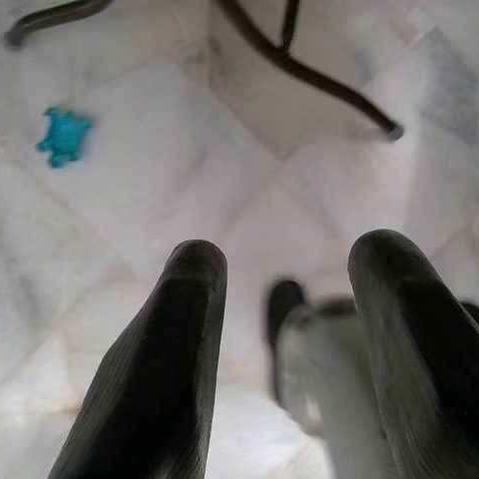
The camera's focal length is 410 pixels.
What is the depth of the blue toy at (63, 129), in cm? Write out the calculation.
Actual size ≈ 9.0 cm
Endpoints: (51, 164), (71, 111)
Apparent size = √((71 - 51)² + (164 - 111)²) = 57 px
Depth = focal length × actual size / apparent size = 410 × 9.0 / 57 = 64.7 cm
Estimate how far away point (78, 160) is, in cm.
63.9
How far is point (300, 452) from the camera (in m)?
0.630
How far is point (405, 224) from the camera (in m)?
0.654
